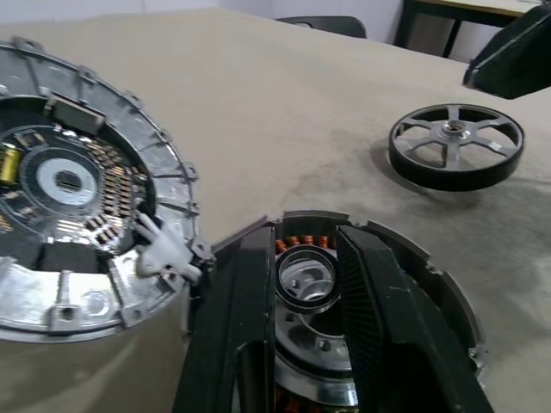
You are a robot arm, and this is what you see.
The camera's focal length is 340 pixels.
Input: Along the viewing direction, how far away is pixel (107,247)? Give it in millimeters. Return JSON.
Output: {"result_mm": 98}
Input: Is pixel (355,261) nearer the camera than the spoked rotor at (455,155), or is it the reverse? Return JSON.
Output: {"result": "pixel (355,261)"}
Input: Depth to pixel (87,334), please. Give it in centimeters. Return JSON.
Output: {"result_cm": 8.0}
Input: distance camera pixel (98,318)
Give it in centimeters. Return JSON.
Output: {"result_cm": 8.4}
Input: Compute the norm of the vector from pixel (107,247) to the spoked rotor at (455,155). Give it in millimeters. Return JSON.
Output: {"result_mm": 200}
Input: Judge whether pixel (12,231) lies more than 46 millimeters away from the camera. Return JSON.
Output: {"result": true}
